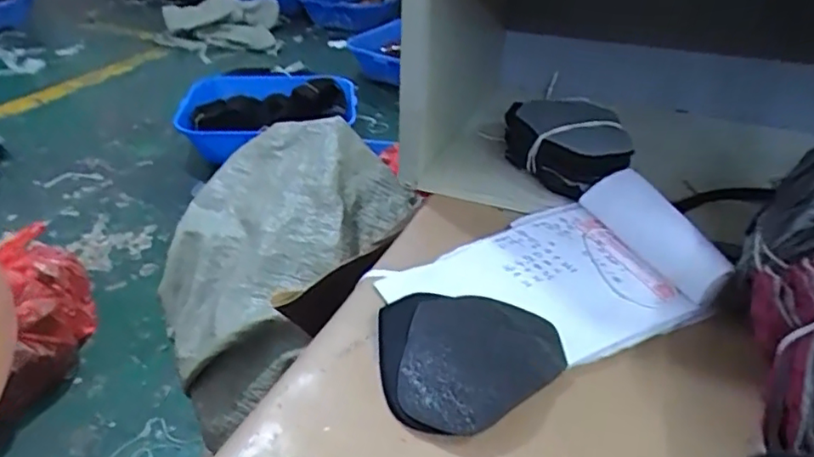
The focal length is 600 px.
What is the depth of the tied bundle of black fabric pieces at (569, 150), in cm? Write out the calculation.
Edges: (505, 150), (634, 149)
True size ≈ 12.0 cm
Apparent size = √((634 - 505)² + (150 - 149)²) = 129 px
Distance from the camera = focal length × true size / apparent size = 600 × 12.0 / 129 = 55.8 cm
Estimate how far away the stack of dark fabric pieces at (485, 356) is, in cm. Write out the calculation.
Edges: (380, 363), (567, 363)
True size ≈ 11.9 cm
Apparent size = 567 - 380 = 187 px
Distance from the camera = focal length × true size / apparent size = 600 × 11.9 / 187 = 38.2 cm
